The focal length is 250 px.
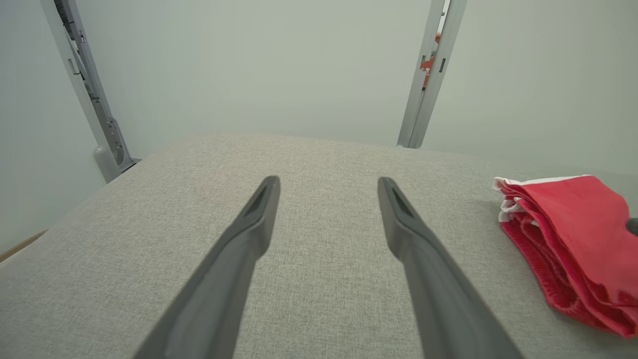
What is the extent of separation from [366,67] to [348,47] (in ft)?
0.228

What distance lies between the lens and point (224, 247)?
7.0 cm

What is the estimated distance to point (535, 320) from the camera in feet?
0.619

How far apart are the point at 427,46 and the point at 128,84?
0.894m

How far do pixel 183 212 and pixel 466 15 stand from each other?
2.379ft

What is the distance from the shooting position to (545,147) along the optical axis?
0.713 metres

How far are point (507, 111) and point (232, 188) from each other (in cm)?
76.4

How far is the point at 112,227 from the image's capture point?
0.256 meters

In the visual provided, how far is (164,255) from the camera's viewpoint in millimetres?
227

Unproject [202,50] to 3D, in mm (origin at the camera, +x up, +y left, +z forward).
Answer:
(340, 326, 679)

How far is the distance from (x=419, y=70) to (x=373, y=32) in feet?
0.519

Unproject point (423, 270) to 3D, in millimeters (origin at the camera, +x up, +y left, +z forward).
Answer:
(-28, -30, 67)

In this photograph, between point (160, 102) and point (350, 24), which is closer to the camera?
point (350, 24)

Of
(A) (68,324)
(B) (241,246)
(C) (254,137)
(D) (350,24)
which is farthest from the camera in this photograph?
(D) (350,24)

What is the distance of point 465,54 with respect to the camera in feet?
2.014

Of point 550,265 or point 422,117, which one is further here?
point 422,117

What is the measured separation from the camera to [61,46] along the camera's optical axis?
0.496 m

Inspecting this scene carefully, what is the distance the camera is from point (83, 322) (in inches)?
6.89

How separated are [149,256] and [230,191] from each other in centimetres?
10.9

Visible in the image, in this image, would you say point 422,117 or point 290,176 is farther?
point 422,117

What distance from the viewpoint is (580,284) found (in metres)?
0.175

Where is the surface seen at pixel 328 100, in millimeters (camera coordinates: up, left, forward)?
(207, -31, 716)

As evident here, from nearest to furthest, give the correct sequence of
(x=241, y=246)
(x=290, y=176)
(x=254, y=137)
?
(x=241, y=246) → (x=290, y=176) → (x=254, y=137)
